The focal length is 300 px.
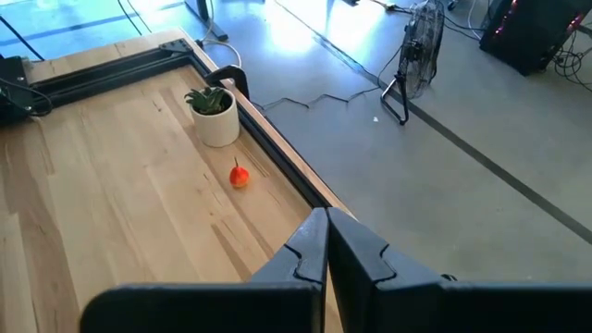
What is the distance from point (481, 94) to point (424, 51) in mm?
670

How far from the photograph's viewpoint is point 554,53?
2.152 meters

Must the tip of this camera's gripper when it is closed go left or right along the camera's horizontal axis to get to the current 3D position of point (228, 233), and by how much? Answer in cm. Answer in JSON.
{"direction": "left", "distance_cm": 11.5}

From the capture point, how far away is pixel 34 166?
49.0 cm

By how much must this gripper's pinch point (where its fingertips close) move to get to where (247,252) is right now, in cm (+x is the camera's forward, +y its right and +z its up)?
(30.5, -8.6, -9.9)

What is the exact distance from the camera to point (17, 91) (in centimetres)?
55.5

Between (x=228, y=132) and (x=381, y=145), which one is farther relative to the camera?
(x=381, y=145)

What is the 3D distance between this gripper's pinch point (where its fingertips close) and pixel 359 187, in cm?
147.8

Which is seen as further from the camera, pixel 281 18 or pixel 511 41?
pixel 281 18

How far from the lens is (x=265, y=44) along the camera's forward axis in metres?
2.397

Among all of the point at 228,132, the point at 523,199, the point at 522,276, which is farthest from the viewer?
the point at 523,199

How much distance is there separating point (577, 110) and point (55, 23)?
403.2 cm

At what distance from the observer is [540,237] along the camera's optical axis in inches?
55.73

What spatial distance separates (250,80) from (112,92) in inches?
60.87

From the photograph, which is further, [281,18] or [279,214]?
[281,18]

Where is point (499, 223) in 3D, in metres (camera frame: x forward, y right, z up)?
(1.453, 0.972, -0.275)

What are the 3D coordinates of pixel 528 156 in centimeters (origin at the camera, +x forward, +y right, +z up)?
(174.3, 133.7, 6.2)

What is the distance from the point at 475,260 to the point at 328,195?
119.8 cm

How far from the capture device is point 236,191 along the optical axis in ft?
1.555

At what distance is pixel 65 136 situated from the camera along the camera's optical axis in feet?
1.752

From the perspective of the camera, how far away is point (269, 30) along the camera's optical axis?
253.7 cm

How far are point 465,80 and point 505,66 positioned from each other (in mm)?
444

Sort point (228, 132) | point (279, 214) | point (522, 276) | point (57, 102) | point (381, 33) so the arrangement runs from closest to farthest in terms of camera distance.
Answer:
point (279, 214)
point (228, 132)
point (57, 102)
point (522, 276)
point (381, 33)

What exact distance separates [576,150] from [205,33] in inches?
107.19

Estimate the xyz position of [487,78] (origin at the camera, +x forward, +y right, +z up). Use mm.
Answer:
(2217, 1393, 667)

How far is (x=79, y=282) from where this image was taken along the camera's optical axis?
379 mm

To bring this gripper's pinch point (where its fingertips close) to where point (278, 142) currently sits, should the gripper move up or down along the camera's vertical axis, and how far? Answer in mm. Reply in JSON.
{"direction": "up", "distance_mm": 62}
